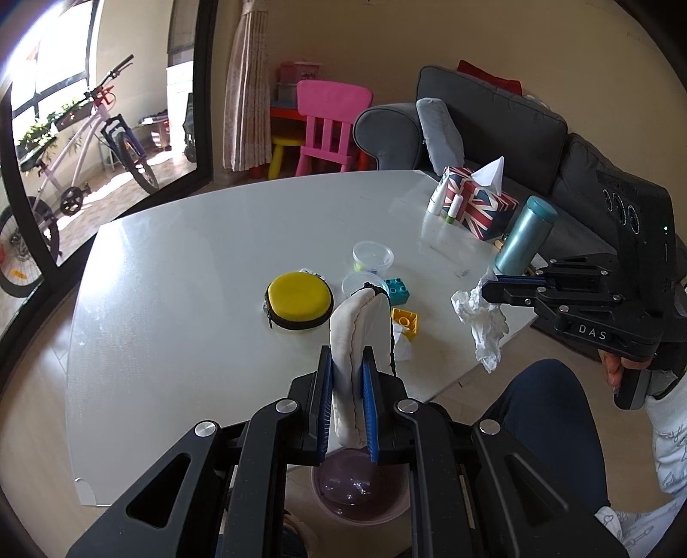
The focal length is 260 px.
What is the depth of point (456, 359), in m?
0.307
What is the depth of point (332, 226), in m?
0.455
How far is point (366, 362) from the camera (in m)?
0.106
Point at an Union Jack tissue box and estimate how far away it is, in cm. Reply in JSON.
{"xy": [485, 212], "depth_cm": 48.0}
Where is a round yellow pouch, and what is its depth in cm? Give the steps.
Position in the image: (299, 299)
Opposite edges: (266, 305), (333, 295)
Size in the image = √((333 − 266)² + (305 − 295)²) = 68 px
Real size ≈ 7.7 cm
Distance = focal length × real size ÷ size in the image = 260 × 7.7 ÷ 68 = 29.4 cm
